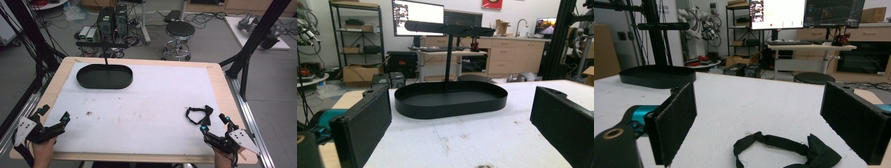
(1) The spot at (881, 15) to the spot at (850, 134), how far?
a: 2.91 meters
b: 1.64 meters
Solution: a: 2.91 meters
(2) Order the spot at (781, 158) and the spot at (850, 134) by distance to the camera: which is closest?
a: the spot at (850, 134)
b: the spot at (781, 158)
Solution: a: the spot at (850, 134)
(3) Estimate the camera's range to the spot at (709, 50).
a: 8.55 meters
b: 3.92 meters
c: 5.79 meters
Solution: b: 3.92 meters
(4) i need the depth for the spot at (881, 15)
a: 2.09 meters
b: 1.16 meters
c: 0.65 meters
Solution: a: 2.09 meters
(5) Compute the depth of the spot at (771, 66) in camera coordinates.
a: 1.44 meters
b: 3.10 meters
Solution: b: 3.10 meters
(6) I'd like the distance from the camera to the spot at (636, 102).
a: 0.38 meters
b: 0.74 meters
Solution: a: 0.38 meters
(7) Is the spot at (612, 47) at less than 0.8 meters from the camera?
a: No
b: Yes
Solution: a: No
